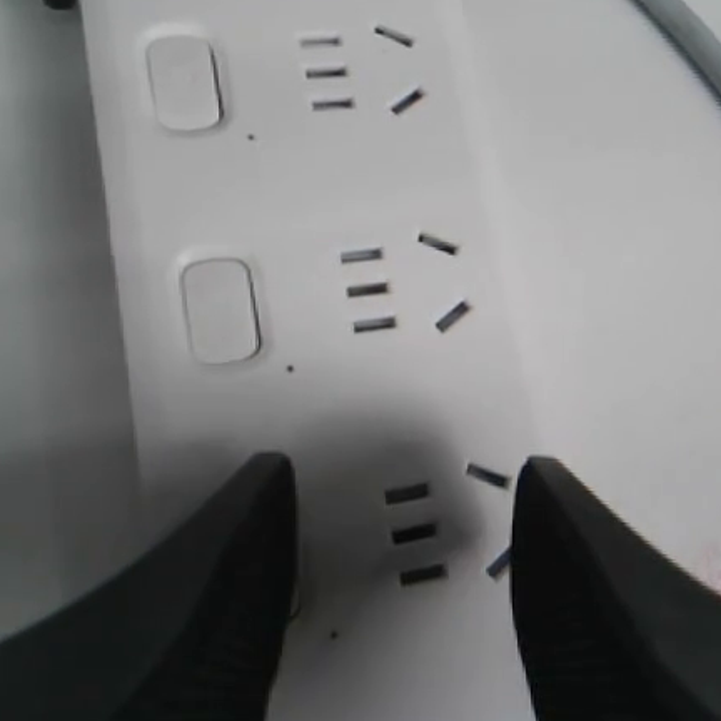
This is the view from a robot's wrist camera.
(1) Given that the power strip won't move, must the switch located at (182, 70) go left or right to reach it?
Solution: Right.
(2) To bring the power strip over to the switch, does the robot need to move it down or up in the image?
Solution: Up.
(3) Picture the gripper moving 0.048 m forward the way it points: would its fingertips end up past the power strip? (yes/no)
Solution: Yes.
